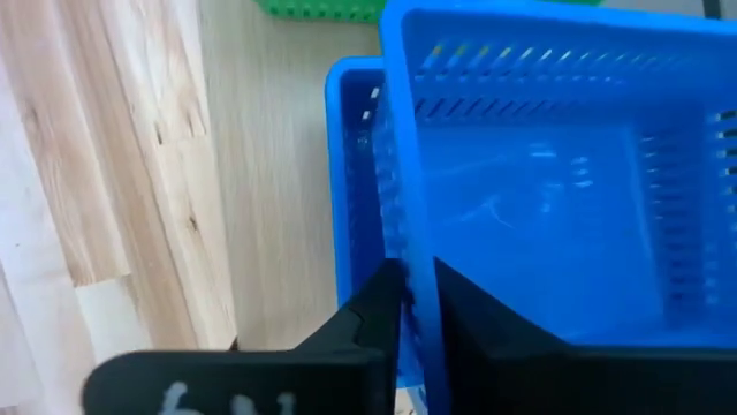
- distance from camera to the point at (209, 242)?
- 32.0 cm
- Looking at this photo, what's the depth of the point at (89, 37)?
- 29.6 cm
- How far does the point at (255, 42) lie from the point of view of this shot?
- 17.8 cm
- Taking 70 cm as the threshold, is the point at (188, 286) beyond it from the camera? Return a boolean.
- False
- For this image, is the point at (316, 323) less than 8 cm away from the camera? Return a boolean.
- False
